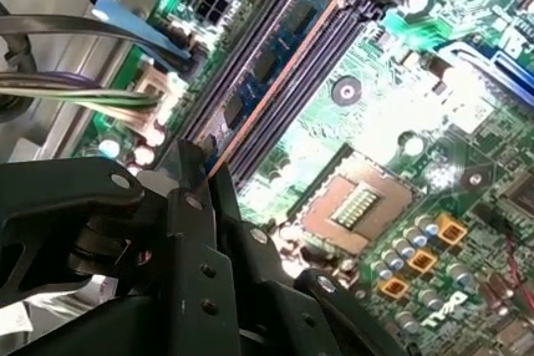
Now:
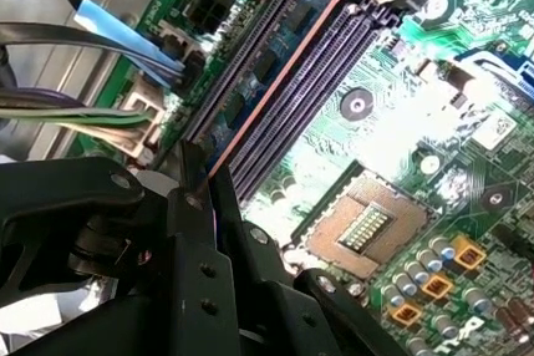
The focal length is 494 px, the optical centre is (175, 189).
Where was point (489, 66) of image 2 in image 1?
[465, 56]
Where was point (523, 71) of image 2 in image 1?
[496, 60]
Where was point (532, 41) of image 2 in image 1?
[505, 33]
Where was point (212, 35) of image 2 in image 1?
[215, 27]
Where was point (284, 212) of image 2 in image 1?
[280, 191]
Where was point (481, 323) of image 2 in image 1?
[464, 297]
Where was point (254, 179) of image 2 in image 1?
[253, 160]
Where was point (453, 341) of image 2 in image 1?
[439, 315]
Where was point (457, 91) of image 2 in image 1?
[438, 79]
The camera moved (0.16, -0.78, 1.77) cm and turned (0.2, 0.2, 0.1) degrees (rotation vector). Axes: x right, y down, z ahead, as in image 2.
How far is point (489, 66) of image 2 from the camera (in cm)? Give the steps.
Same point in image 1: (465, 56)
Lens distortion: small
Corrected for the turn = (465, 56) rotated by (-0.2, -0.2, -0.1) degrees = (462, 58)
Parallax in x = 462 − 489 = -27 px
Pixels from centre = 462 − 175 = 287 px
Depth = (focal length × move right − pixels from centre × move ahead) ÷ parallax = (494 × 0.16 − 287 × 1.77) ÷ (-27) = (79.04 − 507.99) ÷ (-27) = -428.95 ÷ (-27) = 15.9 cm
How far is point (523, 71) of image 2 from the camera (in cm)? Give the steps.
Same point in image 1: (496, 60)
Lens distortion: small
Corrected for the turn = (496, 60) rotated by (-0.2, -0.2, -0.1) degrees = (493, 62)
Parallax in x = 493 − 523 = -30 px
Pixels from centre = 493 − 175 = 318 px
Depth = (focal length × move right − pixels from centre × move ahead) ÷ parallax = (494 × 0.16 − 318 × 1.77) ÷ (-30) = (79.04 − 562.86) ÷ (-30) = -483.82 ÷ (-30) = 16.1 cm
